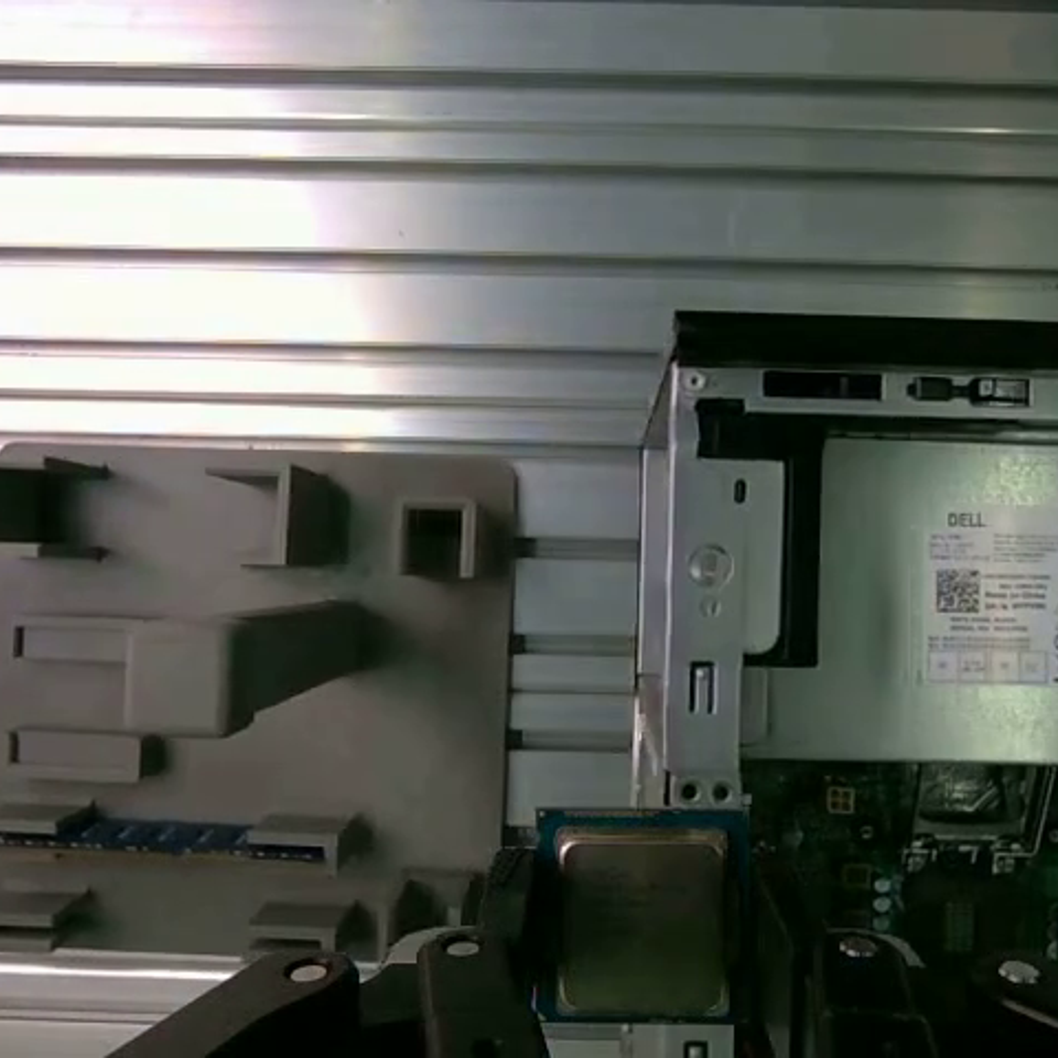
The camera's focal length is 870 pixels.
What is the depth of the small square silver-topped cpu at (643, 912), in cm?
14.0
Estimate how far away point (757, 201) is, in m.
0.368
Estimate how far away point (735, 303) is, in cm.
36.7
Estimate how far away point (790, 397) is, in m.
0.197
